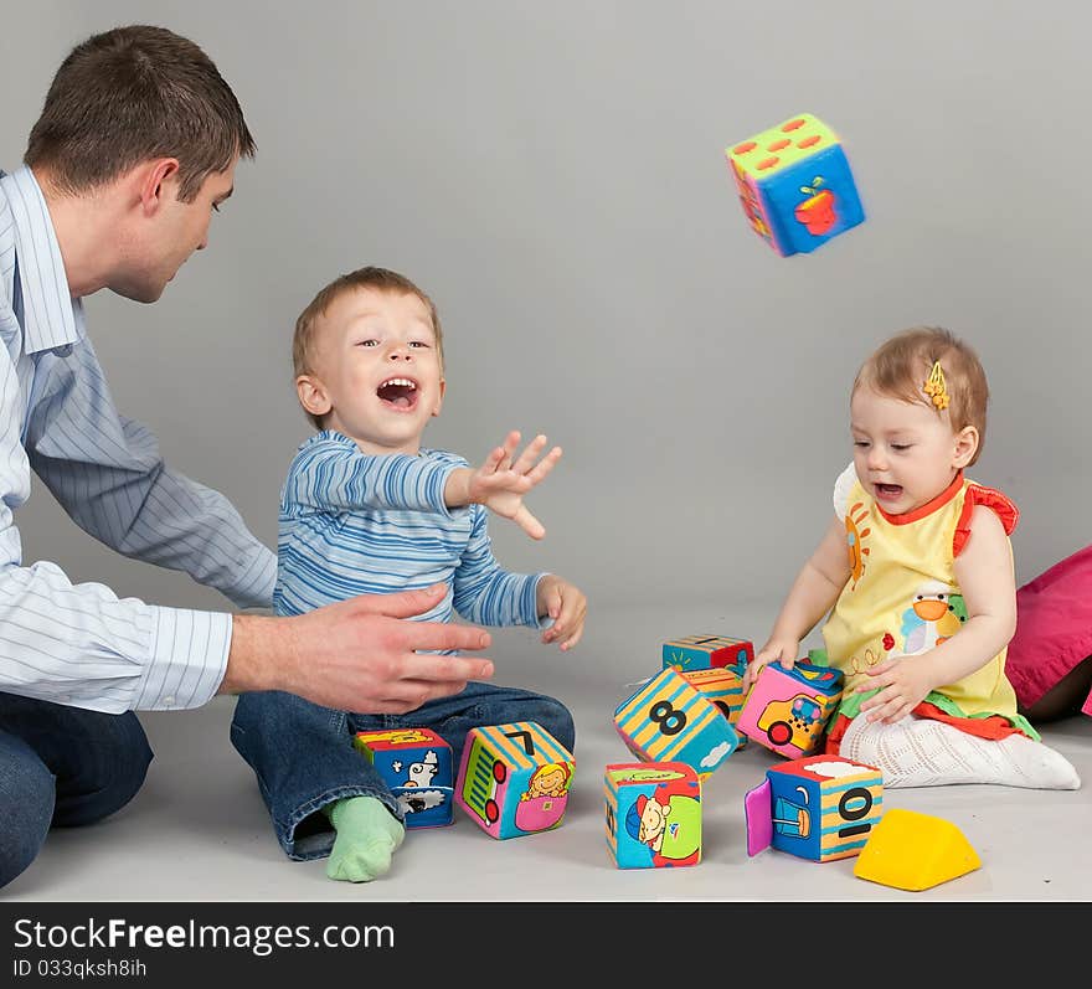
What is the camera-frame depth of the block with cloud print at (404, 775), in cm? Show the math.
Opposite edges: (358, 747), (451, 748)
Real size across the line of sight: about 11.1 cm
Size in the image = sqrt((451 - 358)^2 + (748 - 747)^2) = 93 px
Focal length: about 1560 px
Depth = focal length * real size / size in the image = 1560 * 11.1 / 93 = 186.2 cm
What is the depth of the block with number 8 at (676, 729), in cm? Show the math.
Opposite edges: (635, 690), (716, 771)
Real size across the line of sight: about 14.6 cm
Size in the image = sqrt((716 - 635)^2 + (771 - 690)^2) = 115 px
Depth = focal length * real size / size in the image = 1560 * 14.6 / 115 = 198.1 cm
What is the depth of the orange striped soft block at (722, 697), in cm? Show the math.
Opposite edges: (684, 671), (742, 749)
Real size across the line of sight: about 14.1 cm
Size in the image = sqrt((742 - 684)^2 + (749 - 671)^2) = 97 px
Depth = focal length * real size / size in the image = 1560 * 14.1 / 97 = 226.8 cm
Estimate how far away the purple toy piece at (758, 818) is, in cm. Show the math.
Opposite edges: (757, 785), (760, 853)
Real size across the line of sight: about 7.7 cm
Size in the image = sqrt((760 - 757)^2 + (853 - 785)^2) = 68 px
Depth = focal length * real size / size in the image = 1560 * 7.7 / 68 = 176.6 cm
